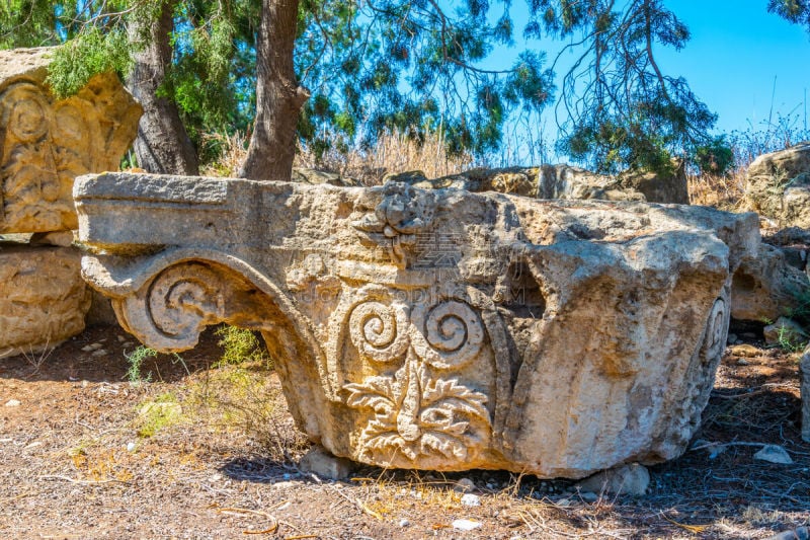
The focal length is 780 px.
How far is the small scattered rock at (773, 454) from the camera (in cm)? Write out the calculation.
Edges: (754, 454), (793, 461)
Real size ≈ 17.9 cm
Size in the image = √((793 - 754)² + (461 - 454)²) = 40 px
Distance = focal length · real size / size in the image = 780 · 17.9 / 40 = 349.0 cm
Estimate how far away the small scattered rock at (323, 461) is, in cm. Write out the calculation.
Edges: (301, 456), (350, 473)
Real size ≈ 22.1 cm
Size in the image = √((350 - 301)² + (473 - 456)²) = 52 px
Distance = focal length · real size / size in the image = 780 · 22.1 / 52 = 331.5 cm
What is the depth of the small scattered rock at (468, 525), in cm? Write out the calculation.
Edges: (451, 525), (481, 525)
Real size ≈ 10.8 cm
Size in the image = 481 - 451 = 30 px
Distance = focal length · real size / size in the image = 780 · 10.8 / 30 = 280.8 cm
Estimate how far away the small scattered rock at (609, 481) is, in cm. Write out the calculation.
Edges: (577, 483), (649, 483)
Real size ≈ 28.7 cm
Size in the image = 649 - 577 = 72 px
Distance = focal length · real size / size in the image = 780 · 28.7 / 72 = 310.9 cm
